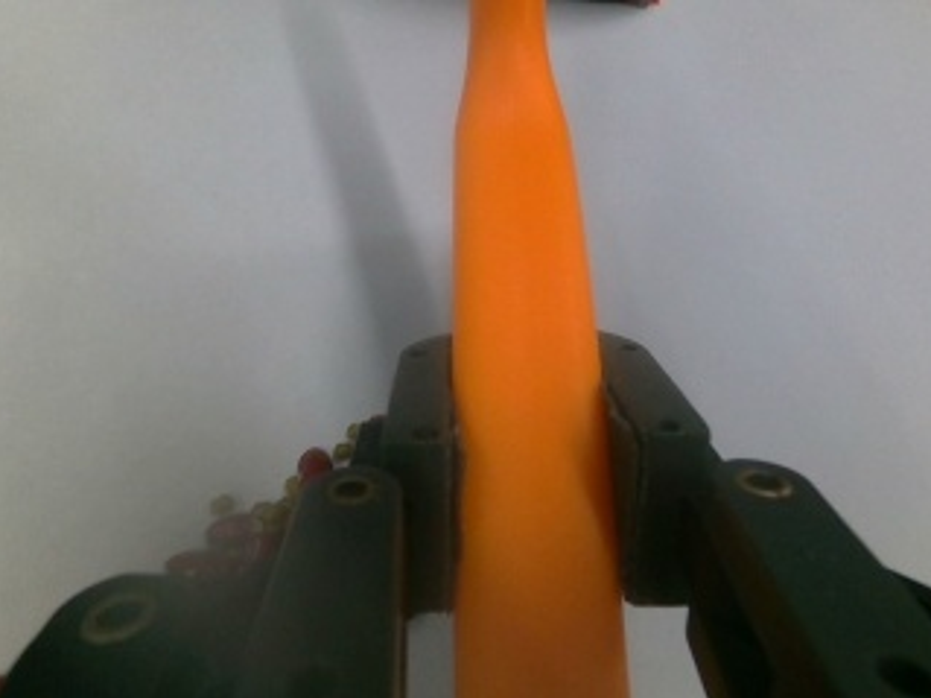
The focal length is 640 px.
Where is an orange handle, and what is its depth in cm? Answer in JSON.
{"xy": [541, 623], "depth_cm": 7.4}
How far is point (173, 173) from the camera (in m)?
0.176
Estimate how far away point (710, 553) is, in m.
0.069
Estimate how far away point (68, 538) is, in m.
0.132
